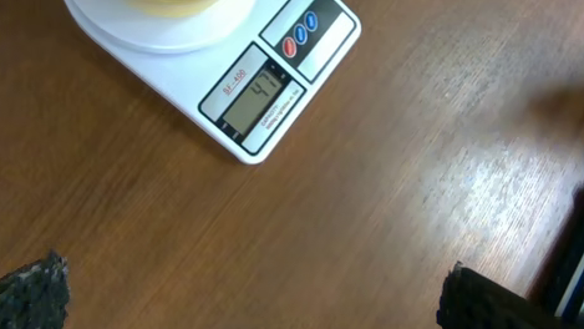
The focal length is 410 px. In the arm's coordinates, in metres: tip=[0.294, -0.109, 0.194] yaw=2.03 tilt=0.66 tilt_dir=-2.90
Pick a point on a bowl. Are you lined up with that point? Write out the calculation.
Bowl: at (148, 4)
Where the gripper would land if lowered vertically: (213, 239)
Gap right in the picture: about -0.046 m
Gap up in the picture: about 0.141 m
Picture right, in the arm's axes = (cos(yaw), sin(yaw)) = (cos(2.03), sin(2.03)) = (-0.443, 0.896)
Picture up, in the arm's axes = (-sin(yaw), cos(yaw)) = (-0.896, -0.443)
Move = gap right * picture right + gap up * picture up = -0.046 * (-0.443, 0.896) + 0.141 * (-0.896, -0.443) = (-0.106, -0.104) m
New position = tip + move = (0.294, -0.109) + (-0.106, -0.104) = (0.188, -0.213) m
Distance to move = sqrt((-0.106)^2 + (-0.104)^2) = 0.148 m
Lined up (within 0.02 m)? 0.148 >= 0.02, so no
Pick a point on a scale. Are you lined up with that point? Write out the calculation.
Scale: at (239, 61)
Where the gripper would land if lowered vertically: (213, 239)
Gap right in the picture: about 0.015 m
Gap up in the picture: about 0.129 m
Picture right, in the arm's axes = (cos(yaw), sin(yaw)) = (cos(2.03), sin(2.03)) = (-0.443, 0.896)
Picture up, in the arm's axes = (-sin(yaw), cos(yaw)) = (-0.896, -0.443)
Move = gap right * picture right + gap up * picture up = 0.015 * (-0.443, 0.896) + 0.129 * (-0.896, -0.443) = (-0.122, -0.044) m
New position = tip + move = (0.294, -0.109) + (-0.122, -0.044) = (0.172, -0.153) m
Distance to move = sqrt((-0.122)^2 + (-0.044)^2) = 0.130 m
Lined up (within 0.02 m)? 0.130 >= 0.02, so no
